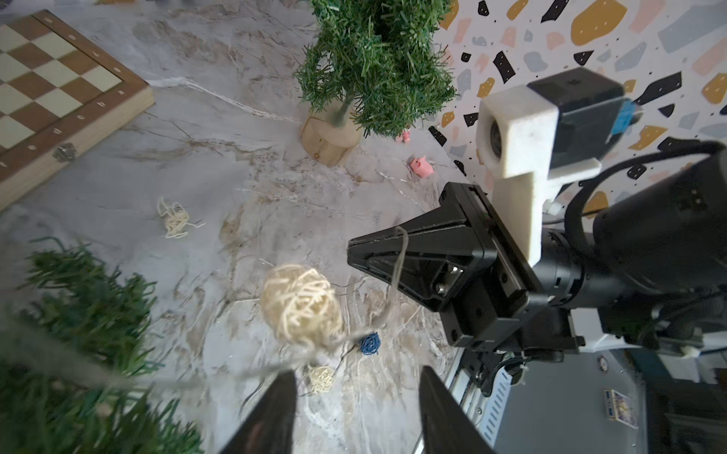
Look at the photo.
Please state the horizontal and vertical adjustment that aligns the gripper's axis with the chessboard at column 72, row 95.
You'd move 30.9 centimetres to the left and 9.2 centimetres up.
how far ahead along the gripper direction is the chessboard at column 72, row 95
24.7 centimetres in the pointing direction.
